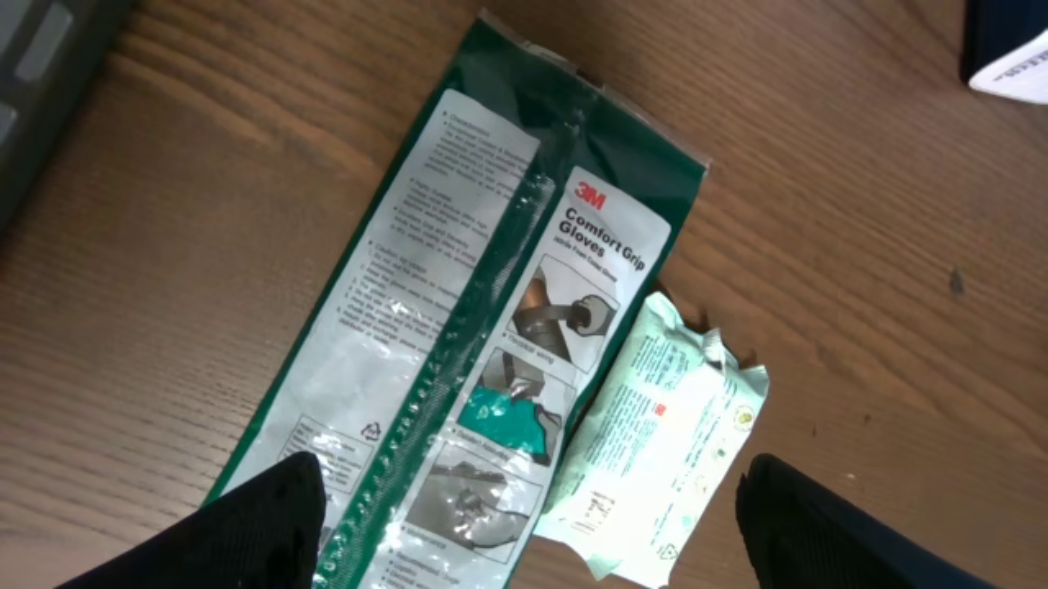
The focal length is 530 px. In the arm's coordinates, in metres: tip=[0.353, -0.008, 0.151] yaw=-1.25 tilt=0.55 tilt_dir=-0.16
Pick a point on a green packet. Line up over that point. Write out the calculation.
Green packet: pixel (464, 332)
Where the gripper would land: (435, 377)
Offset right in the image ~ 0.012 m
Offset up in the image ~ 0.020 m
Image right, in the arm's axes = (cos(yaw), sin(yaw)) = (cos(-1.25), sin(-1.25)) = (0.315, -0.949)
Image up, in the arm's axes = (-sin(yaw), cos(yaw)) = (0.949, 0.315)
Move = offset right * image right + offset up * image up = 0.012 * (0.315, -0.949) + 0.020 * (0.949, 0.315) = (0.023, -0.005) m
Goal = tip + move = (0.353, -0.008) + (0.023, -0.005) = (0.376, -0.013) m
Distance to move = sqrt(0.023**2 + (-0.005)**2) = 0.024 m
Already lined up (within 0.02 m)? 0.024 >= 0.02, so no
